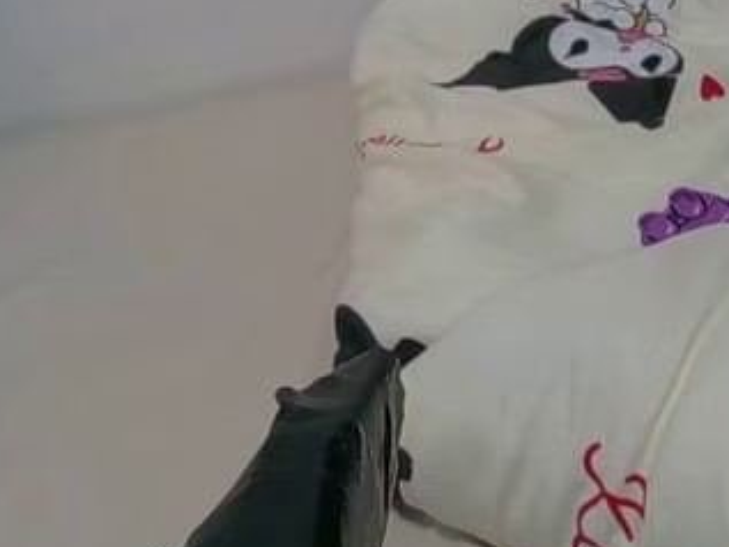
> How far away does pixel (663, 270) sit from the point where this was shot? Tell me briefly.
The picture puts pixel (663, 270) at a depth of 17.9 in.
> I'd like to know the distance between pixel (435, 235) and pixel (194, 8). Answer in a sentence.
The vector from pixel (435, 235) to pixel (194, 8) has a length of 18.7 in.
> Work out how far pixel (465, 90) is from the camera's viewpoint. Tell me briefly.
Pixel (465, 90) lies at roughly 30.8 in from the camera.
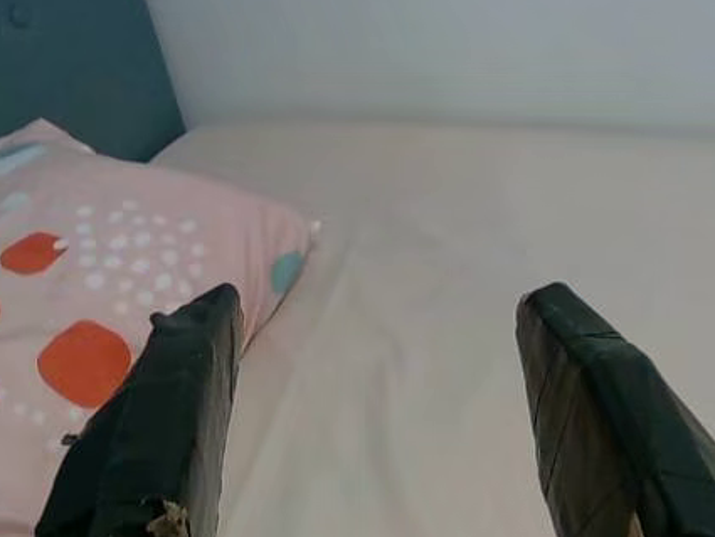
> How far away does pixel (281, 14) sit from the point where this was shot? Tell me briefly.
The picture puts pixel (281, 14) at a depth of 33.0 in.
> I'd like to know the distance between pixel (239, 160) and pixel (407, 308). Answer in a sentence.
The vector from pixel (239, 160) to pixel (407, 308) has a length of 13.9 in.
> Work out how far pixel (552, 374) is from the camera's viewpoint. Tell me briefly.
Pixel (552, 374) lies at roughly 3.5 in from the camera.
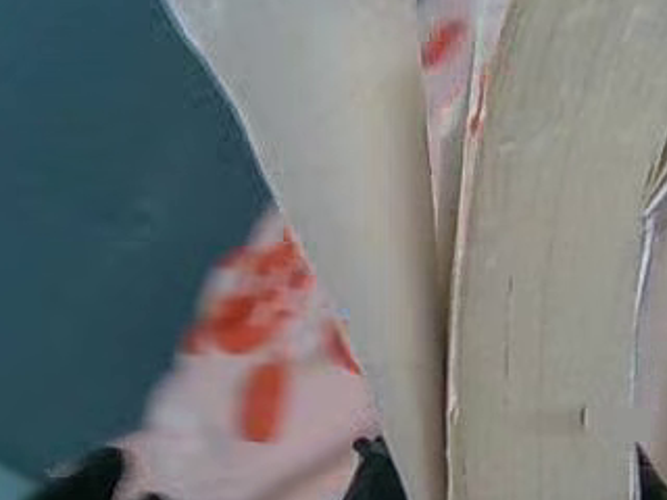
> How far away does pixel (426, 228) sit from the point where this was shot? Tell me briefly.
The picture puts pixel (426, 228) at a depth of 3.1 in.
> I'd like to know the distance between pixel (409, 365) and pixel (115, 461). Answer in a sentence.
The vector from pixel (409, 365) to pixel (115, 461) has a length of 9.3 in.
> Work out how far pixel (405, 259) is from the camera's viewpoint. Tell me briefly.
Pixel (405, 259) lies at roughly 3.1 in from the camera.
